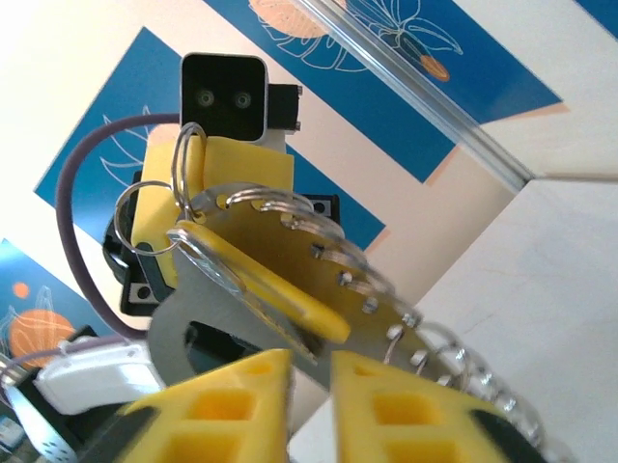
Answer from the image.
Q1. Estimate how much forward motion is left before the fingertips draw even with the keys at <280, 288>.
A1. Roughly 0.6 centimeters ahead of the tips.

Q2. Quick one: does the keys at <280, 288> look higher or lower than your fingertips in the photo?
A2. The keys at <280, 288> is higher in the photo.

